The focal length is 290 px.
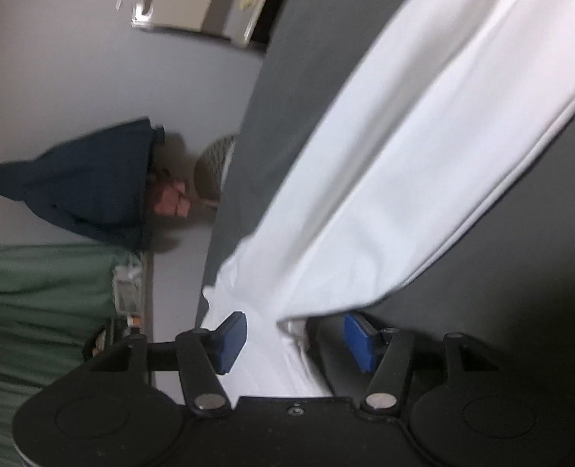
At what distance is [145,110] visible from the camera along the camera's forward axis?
1327mm

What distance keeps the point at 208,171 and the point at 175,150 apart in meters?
0.227

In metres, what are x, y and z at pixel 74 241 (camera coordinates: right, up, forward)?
(-1.041, -0.018, 1.165)

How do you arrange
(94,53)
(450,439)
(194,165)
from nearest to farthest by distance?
1. (450,439)
2. (94,53)
3. (194,165)

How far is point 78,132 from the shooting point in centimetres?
124.0

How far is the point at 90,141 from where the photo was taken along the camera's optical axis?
3.493 ft

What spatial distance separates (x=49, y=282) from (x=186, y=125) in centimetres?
109.3

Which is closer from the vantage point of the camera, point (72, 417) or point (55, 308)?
point (72, 417)

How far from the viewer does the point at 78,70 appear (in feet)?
3.467

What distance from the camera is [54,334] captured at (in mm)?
1241

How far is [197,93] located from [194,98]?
3.7 cm

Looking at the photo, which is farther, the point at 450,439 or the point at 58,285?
the point at 58,285

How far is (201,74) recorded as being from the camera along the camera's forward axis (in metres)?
1.320

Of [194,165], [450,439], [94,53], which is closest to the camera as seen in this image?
[450,439]

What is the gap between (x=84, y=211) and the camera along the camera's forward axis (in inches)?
41.97

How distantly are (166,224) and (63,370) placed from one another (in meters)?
1.070

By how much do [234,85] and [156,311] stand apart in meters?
1.166

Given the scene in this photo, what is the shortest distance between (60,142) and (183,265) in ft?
3.371

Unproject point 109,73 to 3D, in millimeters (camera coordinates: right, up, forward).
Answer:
(-912, 830, 1144)

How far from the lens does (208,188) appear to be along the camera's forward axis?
1579mm

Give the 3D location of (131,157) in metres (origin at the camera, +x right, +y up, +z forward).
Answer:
(-0.682, 0.341, 1.134)

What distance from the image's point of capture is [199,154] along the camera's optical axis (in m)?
1.569
